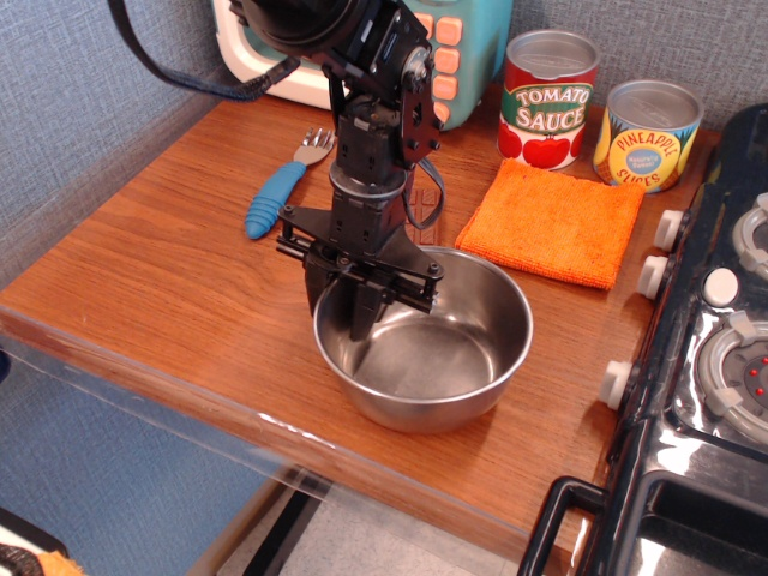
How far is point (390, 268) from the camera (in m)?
0.410
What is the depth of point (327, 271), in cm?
42.0
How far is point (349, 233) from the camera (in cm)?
39.5
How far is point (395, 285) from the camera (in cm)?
40.6
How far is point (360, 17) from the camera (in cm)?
25.8
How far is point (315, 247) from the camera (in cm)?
42.1
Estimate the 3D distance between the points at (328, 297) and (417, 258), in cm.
6.9
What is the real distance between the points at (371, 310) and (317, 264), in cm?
4.0
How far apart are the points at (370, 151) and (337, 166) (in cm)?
2.4
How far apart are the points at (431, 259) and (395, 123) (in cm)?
8.4
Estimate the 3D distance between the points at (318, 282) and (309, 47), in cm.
18.2
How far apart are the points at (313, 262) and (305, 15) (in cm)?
18.9
